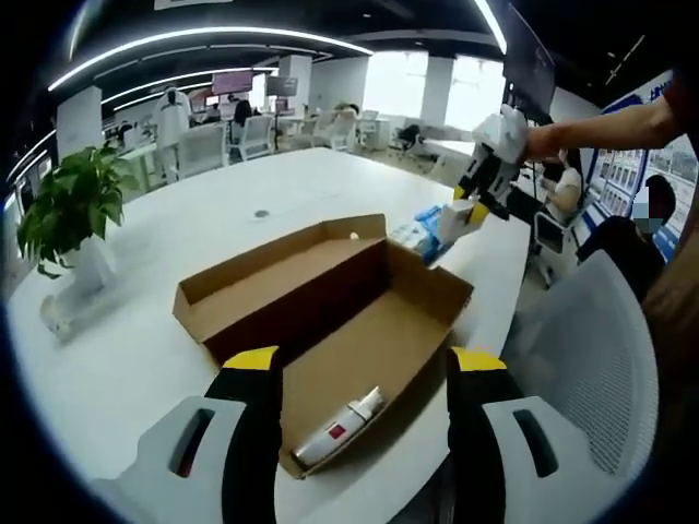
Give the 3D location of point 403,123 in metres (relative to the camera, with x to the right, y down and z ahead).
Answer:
(0.992, -2.928, 4.579)

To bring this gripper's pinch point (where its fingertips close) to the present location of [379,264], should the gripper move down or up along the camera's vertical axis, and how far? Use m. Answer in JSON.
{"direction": "up", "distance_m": 0.034}

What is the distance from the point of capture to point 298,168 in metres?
0.885

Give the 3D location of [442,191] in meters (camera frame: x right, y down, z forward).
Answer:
(0.320, -0.239, 0.828)

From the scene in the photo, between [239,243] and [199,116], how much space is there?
556.4cm

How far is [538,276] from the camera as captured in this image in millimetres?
1624

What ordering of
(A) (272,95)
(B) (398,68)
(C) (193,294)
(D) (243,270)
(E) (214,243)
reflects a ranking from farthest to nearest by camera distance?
1. (B) (398,68)
2. (A) (272,95)
3. (E) (214,243)
4. (D) (243,270)
5. (C) (193,294)

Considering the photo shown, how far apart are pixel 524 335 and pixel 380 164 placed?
37.04 inches

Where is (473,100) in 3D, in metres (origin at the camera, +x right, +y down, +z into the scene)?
(2.349, -3.154, 3.588)

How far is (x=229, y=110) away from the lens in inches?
93.79

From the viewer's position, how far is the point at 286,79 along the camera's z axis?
2.871m

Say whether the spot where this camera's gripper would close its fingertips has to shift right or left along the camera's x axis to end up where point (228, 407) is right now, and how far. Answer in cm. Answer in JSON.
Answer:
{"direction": "left", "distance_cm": 4.1}

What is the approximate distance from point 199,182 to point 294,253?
67.4 cm

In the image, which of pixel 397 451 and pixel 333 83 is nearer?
pixel 397 451

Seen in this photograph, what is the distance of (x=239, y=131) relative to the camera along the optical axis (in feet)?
7.390

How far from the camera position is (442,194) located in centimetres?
80.4

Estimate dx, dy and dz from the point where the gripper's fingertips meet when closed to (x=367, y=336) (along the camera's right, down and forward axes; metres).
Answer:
(0.014, 0.063, 0.181)

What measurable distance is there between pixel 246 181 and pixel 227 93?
2767 mm

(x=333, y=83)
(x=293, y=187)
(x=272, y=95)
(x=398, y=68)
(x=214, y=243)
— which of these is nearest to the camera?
(x=214, y=243)

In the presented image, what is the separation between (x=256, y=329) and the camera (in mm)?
232

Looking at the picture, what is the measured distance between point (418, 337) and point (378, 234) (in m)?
0.172

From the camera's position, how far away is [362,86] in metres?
4.902

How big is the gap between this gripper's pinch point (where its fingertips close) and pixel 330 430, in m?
0.136

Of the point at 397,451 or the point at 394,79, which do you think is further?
the point at 394,79

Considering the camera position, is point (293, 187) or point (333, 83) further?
point (333, 83)

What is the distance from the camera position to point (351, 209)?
2.034ft

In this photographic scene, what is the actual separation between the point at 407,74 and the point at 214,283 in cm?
581.9
